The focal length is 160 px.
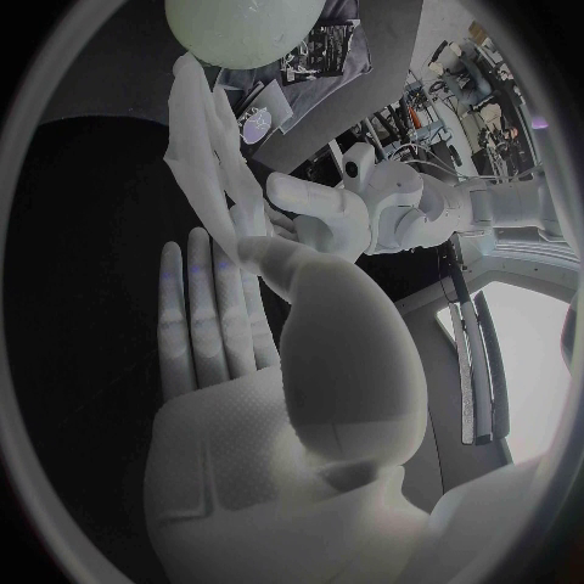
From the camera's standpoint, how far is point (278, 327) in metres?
0.844

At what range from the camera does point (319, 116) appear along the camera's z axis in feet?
1.339

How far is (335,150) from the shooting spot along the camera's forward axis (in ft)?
4.333

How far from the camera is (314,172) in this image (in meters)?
2.384

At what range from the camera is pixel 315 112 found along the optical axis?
388mm

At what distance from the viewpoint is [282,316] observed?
90.2 cm

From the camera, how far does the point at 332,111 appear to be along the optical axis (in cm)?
39.9

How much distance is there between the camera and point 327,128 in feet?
1.562
